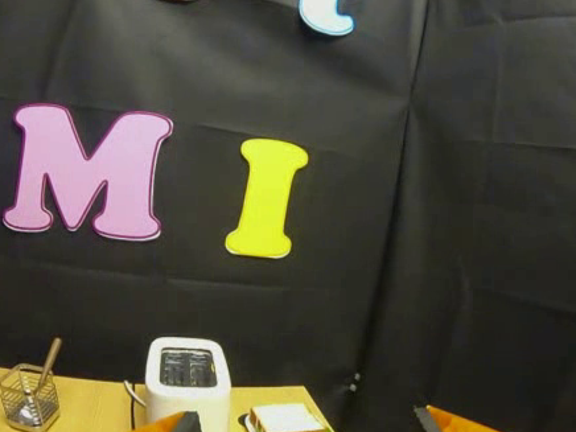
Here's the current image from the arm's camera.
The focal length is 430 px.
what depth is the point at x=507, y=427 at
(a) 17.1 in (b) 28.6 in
b
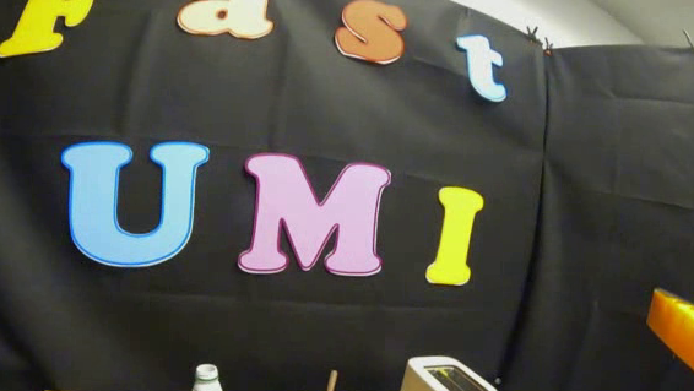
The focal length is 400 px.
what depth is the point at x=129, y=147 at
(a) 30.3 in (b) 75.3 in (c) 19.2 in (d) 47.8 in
a
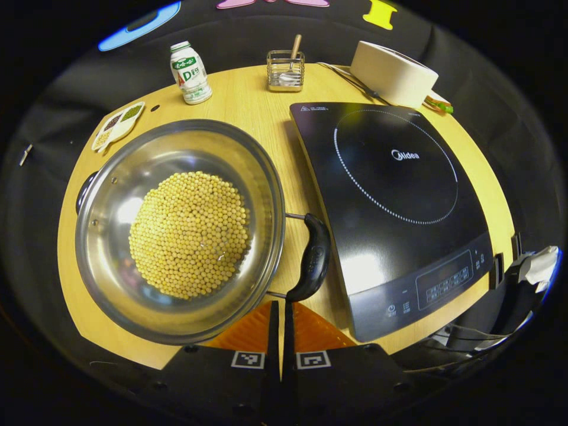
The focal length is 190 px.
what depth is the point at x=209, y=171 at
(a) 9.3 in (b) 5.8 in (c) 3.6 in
a
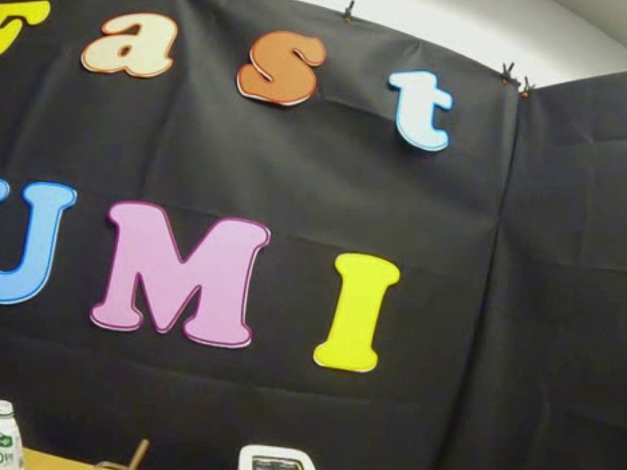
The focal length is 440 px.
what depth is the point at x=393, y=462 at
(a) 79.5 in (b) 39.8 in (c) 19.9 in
b
